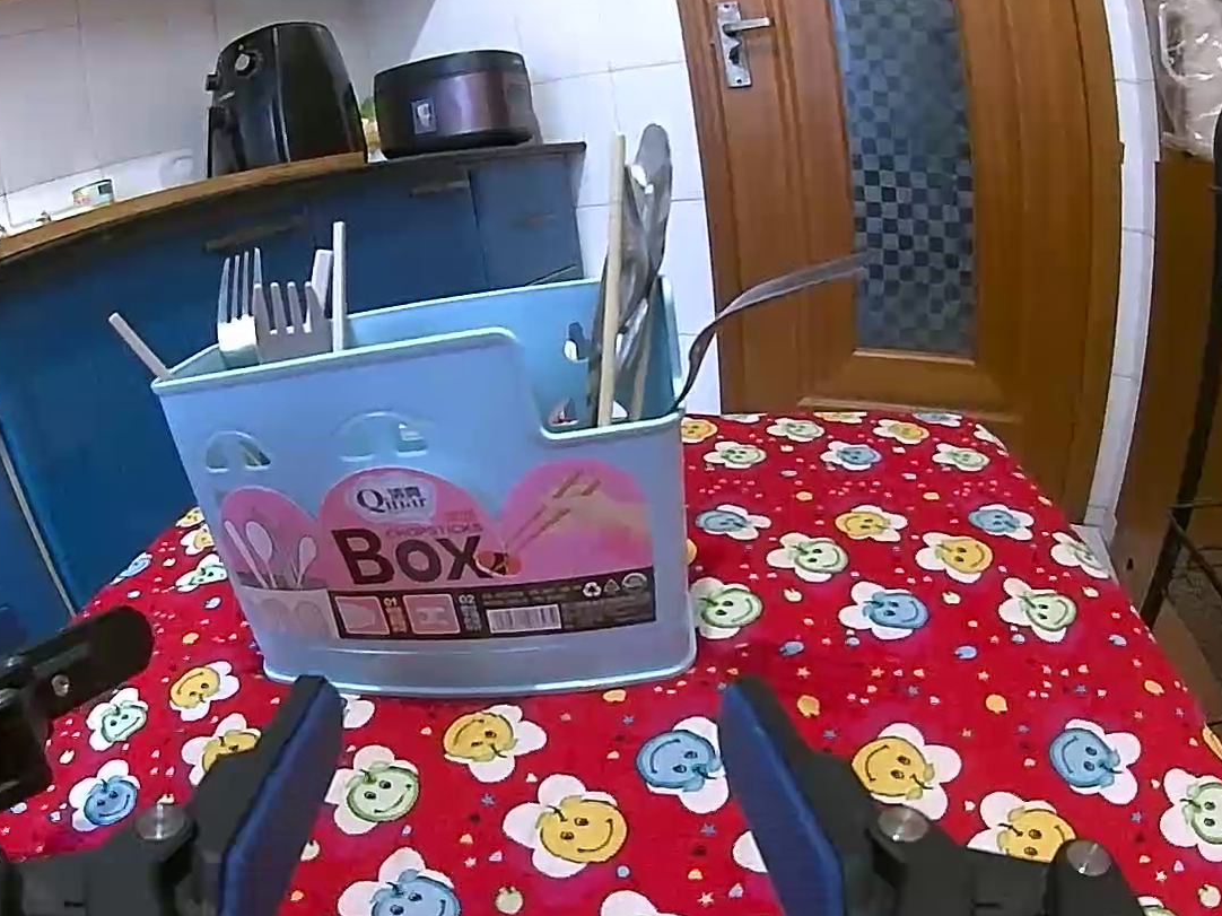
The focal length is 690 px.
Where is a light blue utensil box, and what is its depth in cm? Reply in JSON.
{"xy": [402, 522], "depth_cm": 23.2}
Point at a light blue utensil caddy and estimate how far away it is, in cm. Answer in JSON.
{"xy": [446, 390], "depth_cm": 21.0}
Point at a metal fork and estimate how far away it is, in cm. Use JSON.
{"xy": [233, 282], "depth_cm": 27.7}
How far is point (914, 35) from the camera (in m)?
0.915
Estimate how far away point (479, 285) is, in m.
1.169
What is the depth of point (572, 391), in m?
0.270
